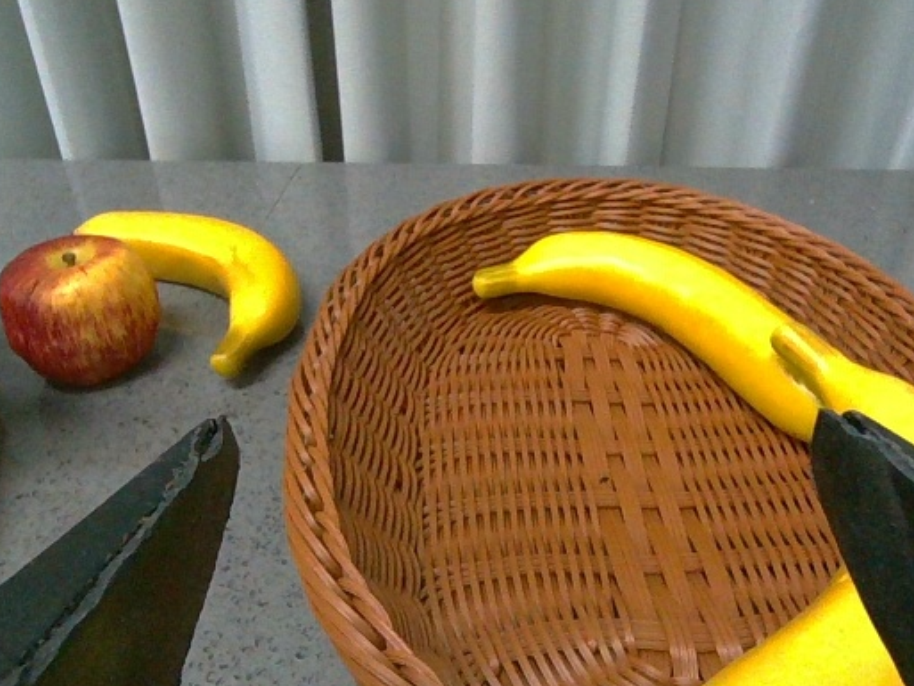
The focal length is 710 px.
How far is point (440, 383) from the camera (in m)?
0.34
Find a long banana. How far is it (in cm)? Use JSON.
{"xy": [770, 357], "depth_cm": 30.4}
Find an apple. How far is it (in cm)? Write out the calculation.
Position in the image: (77, 298)
Opposite edges: (62, 238), (99, 383)
Apparent size = sqrt((99 - 62)^2 + (383 - 238)^2) = 150 px
Real size ≈ 7.5 cm
Depth = focal length * real size / apparent size = 710 * 7.5 / 150 = 35.5 cm
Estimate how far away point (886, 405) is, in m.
0.25
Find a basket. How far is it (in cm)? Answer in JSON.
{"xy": [537, 499], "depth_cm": 27.9}
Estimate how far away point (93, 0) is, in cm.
58.4
